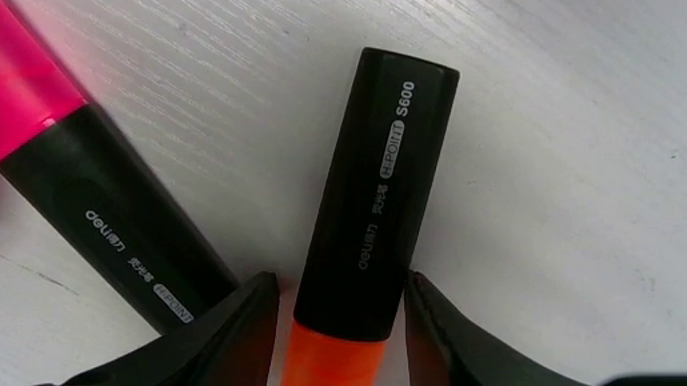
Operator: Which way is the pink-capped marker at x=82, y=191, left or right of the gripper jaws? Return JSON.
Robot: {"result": "left"}
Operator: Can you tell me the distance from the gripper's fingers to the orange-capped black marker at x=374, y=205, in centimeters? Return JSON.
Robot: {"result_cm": 3.1}
